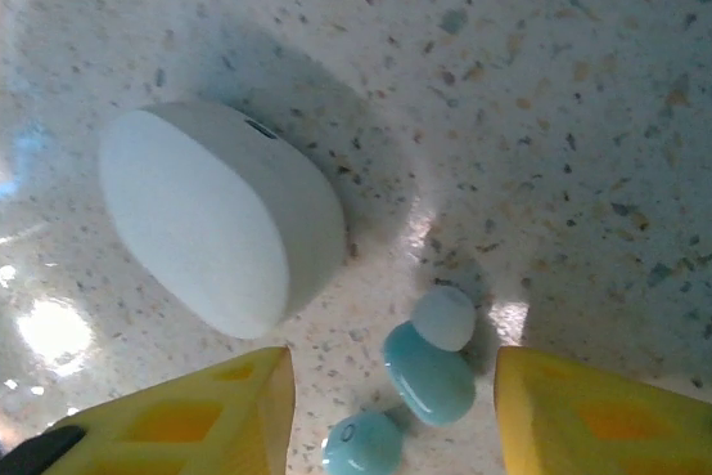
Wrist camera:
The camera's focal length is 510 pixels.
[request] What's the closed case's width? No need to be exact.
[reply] about 55 mm
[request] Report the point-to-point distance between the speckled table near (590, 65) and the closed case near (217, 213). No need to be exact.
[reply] about 72 mm
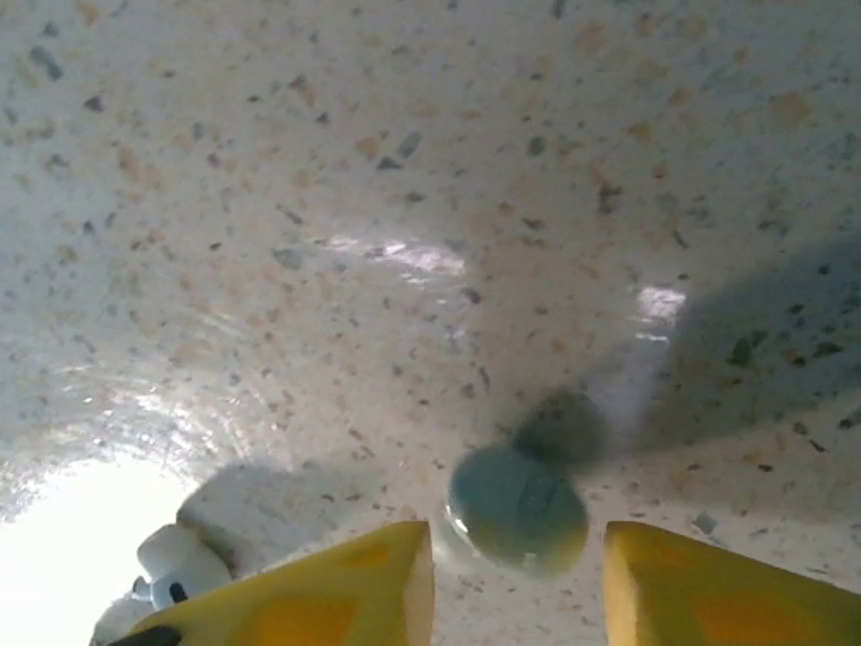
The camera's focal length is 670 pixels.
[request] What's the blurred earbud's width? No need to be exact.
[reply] about 21 mm
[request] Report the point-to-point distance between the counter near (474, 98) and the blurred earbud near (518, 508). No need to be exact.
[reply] about 54 mm
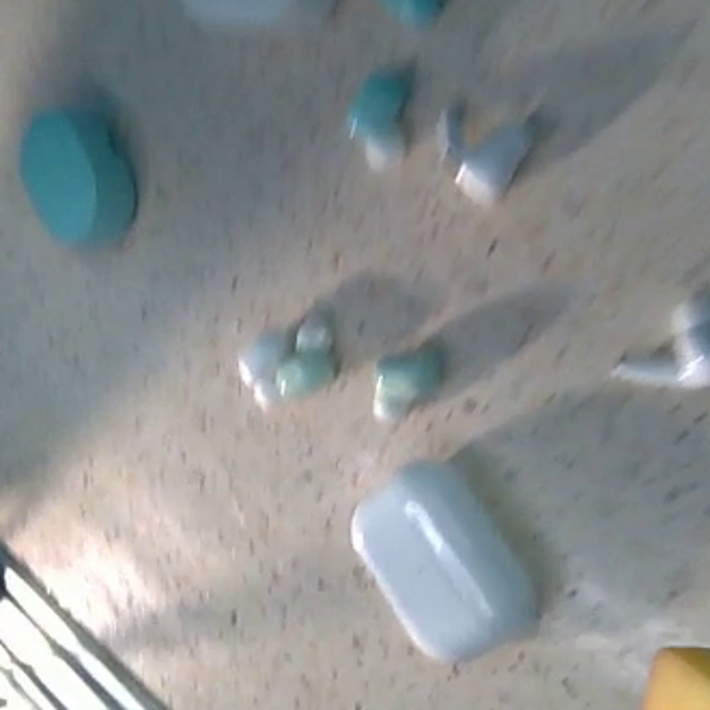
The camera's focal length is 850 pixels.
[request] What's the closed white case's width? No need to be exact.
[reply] about 41 mm
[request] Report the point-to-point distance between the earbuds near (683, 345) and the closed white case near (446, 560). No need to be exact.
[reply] about 88 mm
